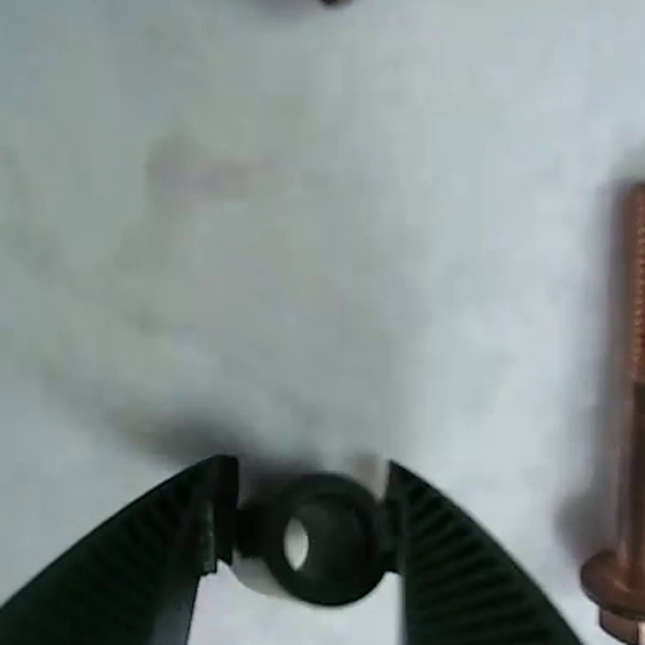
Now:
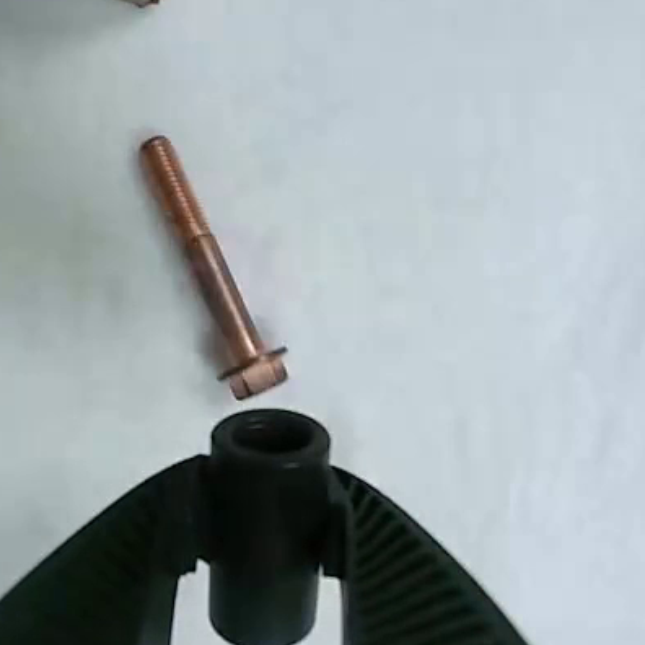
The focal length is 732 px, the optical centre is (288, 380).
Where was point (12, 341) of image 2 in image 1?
[281, 411]
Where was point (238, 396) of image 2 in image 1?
[611, 631]
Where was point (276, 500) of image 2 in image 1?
moved
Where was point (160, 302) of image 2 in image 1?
[533, 431]
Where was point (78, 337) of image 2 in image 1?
[384, 441]
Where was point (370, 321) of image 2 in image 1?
out of view
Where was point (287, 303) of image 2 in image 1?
out of view
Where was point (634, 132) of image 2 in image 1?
out of view
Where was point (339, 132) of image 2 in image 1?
out of view
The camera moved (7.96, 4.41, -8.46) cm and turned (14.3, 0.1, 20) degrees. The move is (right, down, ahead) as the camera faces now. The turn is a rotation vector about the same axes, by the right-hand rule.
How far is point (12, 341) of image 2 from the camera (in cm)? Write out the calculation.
In image 1: (281, 411)
Lens distortion: small
Without the rotation = (281, 411) rotated by (-14.3, -0.1, -20) degrees = (324, 597)
Parallax in x = 324 - 12 = 312 px
Pixels from centre = 324 - 288 = 36 px
Depth = (focal length * move right - pixels from centre * move ahead) / parallax = (732 * 7.96 - 36 * (-8.46)) / 312 = (5826.72 - (-304.56)) / 312 = 6131.28 / 312 = 19.7 cm
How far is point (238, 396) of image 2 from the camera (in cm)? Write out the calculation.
In image 1: (611, 631)
Lens distortion: small
Without the rotation = (611, 631) rotated by (-14.3, -0.1, -20) degrees = (750, 707)
Parallax in x = 750 - 238 = 512 px
Pixels from centre = 750 - 288 = 462 px
Depth = (focal length * move right - pixels from centre * move ahead) / parallax = (732 * 7.96 - 462 * (-8.46)) / 512 = (5826.72 - (-3908.52)) / 512 = 9735.24 / 512 = 19.0 cm
